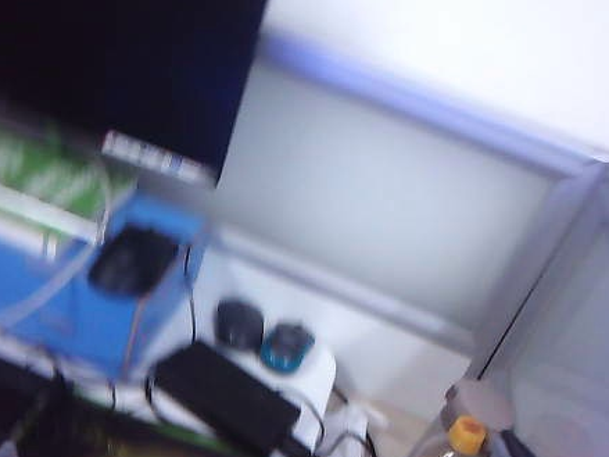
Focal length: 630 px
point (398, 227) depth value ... 0.792 m
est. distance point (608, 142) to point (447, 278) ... 0.249 m
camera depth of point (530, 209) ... 0.740 m
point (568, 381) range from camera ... 0.607 m
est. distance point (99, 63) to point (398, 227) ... 0.400 m
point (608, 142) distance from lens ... 0.709 m
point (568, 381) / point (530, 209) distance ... 0.214 m
